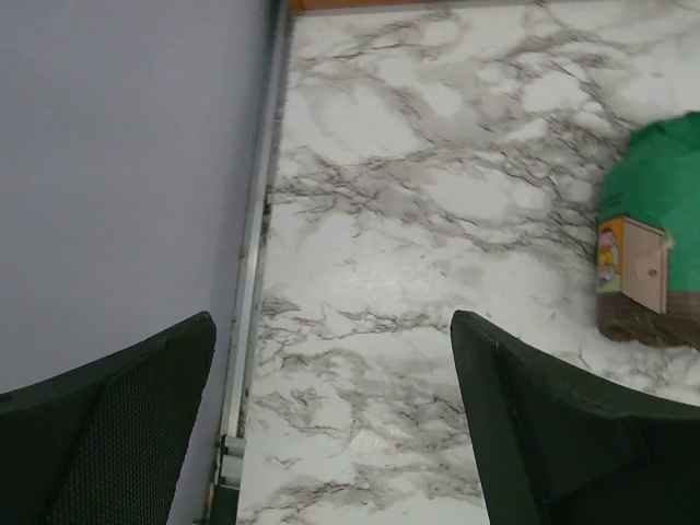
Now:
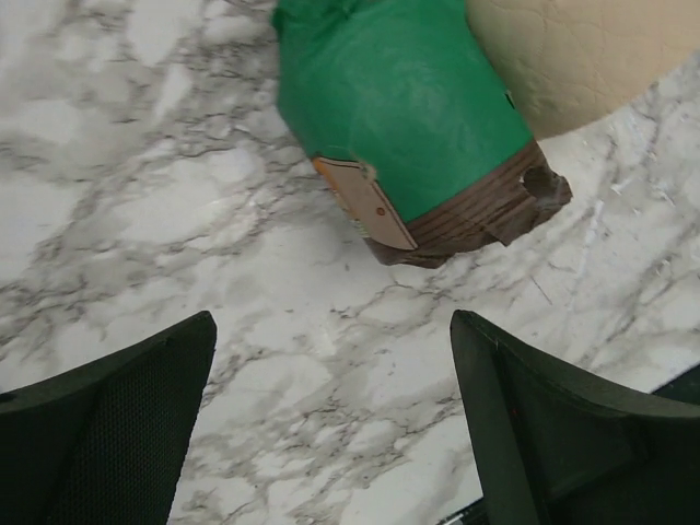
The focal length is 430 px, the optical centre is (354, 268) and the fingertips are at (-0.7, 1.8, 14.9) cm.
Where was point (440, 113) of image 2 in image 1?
out of view
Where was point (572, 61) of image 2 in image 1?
out of view
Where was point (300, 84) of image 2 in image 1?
[654, 167]
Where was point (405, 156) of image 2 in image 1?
out of view
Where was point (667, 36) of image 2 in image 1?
out of view
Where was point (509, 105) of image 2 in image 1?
out of view
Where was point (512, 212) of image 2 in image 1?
out of view
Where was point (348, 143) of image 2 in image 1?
[664, 216]
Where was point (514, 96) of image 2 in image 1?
out of view
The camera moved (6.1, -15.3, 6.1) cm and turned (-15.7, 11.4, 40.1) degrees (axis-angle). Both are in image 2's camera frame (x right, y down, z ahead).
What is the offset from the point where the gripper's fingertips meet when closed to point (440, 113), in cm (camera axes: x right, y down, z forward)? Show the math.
Same point in image 1: out of view, so can't triangulate
Depth by eye ≈ 20.8 cm
Right of the camera = (x - centre x) * depth / focal length = (440 - 354) * 20.8 / 430 = 4.2 cm
Down from the camera = (y - centre y) * depth / focal length = (113 - 268) * 20.8 / 430 = -7.5 cm
Offset = (right, down, depth) - fingertips = (4.2, -7.5, 20.8) - (-0.7, 1.8, 14.9) = (4.9, -9.3, 5.9) cm
Between the fingers? no
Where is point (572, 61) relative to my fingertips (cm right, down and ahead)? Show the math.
Same point in image 1: out of view, so can't triangulate
Depth by eye ≈ 21.9 cm
Right of the camera ≈ 11.3 cm
Down from the camera ≈ -10.7 cm
Offset = (right, down, depth) - fingertips = (11.3, -10.7, 21.9) - (-0.7, 1.8, 14.9) = (12.0, -12.5, 7.0) cm
Between the fingers? no
